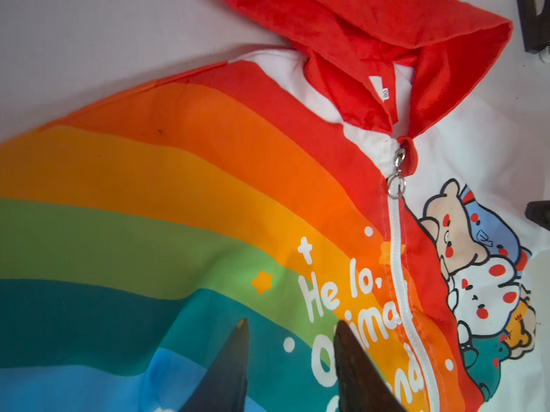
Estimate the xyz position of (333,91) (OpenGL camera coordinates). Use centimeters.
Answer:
(4.5, 8.2, -17.2)

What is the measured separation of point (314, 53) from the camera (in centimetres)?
16.0

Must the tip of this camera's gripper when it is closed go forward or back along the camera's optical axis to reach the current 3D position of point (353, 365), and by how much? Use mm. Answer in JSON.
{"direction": "back", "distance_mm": 27}

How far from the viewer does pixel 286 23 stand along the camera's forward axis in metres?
0.16

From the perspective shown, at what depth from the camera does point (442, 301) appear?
222mm

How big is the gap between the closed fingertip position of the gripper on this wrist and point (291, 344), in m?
0.07

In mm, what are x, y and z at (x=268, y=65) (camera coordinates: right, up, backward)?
(-4, 93, -161)

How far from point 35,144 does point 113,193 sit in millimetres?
44

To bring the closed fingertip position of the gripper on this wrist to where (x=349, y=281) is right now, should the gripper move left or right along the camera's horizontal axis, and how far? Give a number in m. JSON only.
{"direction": "right", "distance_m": 0.056}

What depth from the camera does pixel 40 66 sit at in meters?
0.14

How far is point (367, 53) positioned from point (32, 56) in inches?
9.27

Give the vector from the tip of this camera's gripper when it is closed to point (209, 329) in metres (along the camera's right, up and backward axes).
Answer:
(-0.044, -0.019, -0.044)

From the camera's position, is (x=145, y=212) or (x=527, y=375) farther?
(x=527, y=375)

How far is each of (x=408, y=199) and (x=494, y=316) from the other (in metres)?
0.16

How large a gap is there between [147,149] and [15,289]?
90mm

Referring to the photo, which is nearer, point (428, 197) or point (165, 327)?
point (165, 327)

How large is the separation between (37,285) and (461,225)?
34.5cm

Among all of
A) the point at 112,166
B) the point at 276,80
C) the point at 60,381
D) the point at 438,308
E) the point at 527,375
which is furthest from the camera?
the point at 527,375

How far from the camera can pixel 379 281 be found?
0.654 ft

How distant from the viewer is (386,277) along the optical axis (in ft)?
0.67

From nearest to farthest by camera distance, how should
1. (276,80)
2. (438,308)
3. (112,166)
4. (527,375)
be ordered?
(112,166) → (276,80) → (438,308) → (527,375)

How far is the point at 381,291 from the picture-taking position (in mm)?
199

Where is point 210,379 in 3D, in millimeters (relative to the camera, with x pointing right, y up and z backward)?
(-18, -46, -67)

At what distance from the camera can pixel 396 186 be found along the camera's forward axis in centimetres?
20.5

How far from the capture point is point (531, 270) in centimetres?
28.6

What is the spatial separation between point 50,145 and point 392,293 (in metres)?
0.26

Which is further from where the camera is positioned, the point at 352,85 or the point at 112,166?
the point at 352,85
